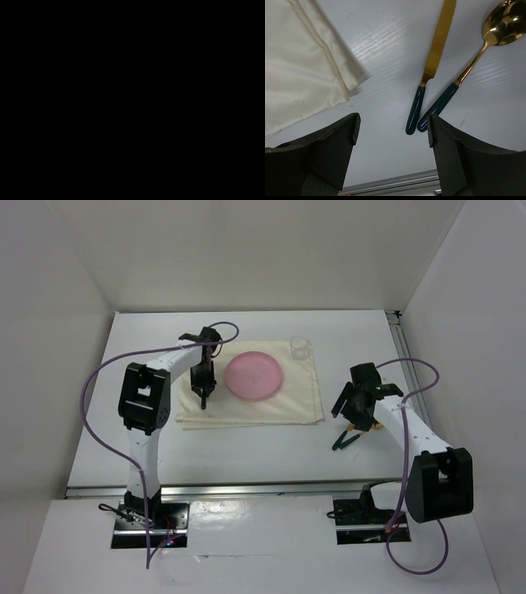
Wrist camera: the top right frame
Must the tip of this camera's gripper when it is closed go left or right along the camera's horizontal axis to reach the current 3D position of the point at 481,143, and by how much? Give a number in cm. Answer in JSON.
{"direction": "right", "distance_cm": 4.8}

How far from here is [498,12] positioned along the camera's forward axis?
0.504ft

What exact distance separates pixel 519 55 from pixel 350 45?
20.0 cm

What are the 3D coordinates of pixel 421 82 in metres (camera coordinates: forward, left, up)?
(0.207, -0.029, 0.019)

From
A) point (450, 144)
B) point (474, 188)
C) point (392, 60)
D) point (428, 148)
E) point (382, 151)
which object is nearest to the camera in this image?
point (474, 188)

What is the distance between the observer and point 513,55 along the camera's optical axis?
0.176 meters

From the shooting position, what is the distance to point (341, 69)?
8.46 inches

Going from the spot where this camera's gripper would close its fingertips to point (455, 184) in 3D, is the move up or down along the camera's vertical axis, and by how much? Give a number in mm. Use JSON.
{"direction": "down", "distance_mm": 26}

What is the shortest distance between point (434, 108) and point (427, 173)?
142 millimetres

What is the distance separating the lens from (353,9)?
0.187 meters

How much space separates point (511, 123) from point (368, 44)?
215 millimetres

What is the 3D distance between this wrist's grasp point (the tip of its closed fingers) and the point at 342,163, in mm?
58

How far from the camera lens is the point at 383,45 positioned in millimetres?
199

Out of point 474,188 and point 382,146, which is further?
point 382,146

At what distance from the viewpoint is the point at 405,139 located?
26.0cm

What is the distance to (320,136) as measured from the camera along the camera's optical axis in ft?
0.296

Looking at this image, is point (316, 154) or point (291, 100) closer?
point (316, 154)

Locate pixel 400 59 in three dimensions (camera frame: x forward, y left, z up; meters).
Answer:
(0.203, -0.001, 0.047)

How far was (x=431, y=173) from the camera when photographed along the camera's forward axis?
0.935ft

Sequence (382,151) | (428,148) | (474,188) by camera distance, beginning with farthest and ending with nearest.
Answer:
(382,151) > (428,148) > (474,188)

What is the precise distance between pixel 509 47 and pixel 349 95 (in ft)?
0.702

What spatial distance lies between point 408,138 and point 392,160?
63 mm

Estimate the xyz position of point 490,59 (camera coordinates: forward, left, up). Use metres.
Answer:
(0.182, -0.105, 0.043)

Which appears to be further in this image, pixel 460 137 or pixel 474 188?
pixel 460 137

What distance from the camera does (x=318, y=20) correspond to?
0.649ft

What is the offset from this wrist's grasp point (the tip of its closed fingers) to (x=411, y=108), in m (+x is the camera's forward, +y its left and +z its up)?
(0.083, -0.023, 0.002)
